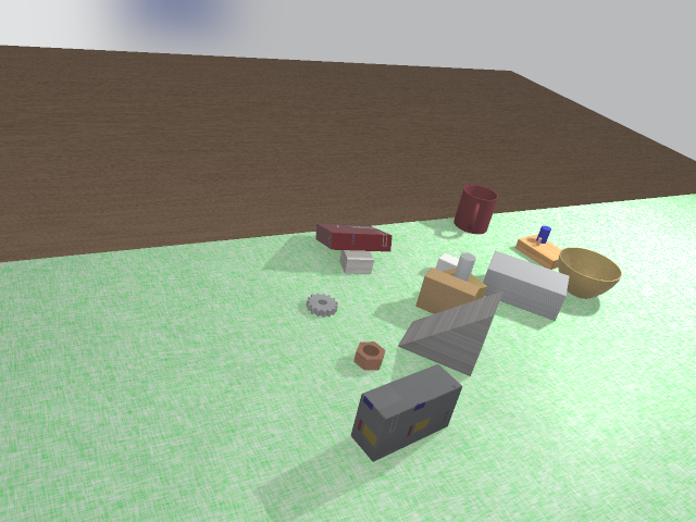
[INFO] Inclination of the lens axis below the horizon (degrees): 31
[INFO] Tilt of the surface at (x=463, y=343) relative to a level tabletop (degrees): 90
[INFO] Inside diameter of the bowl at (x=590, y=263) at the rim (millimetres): 112
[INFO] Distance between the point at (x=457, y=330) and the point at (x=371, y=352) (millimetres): 128
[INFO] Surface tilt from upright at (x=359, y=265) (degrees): 1
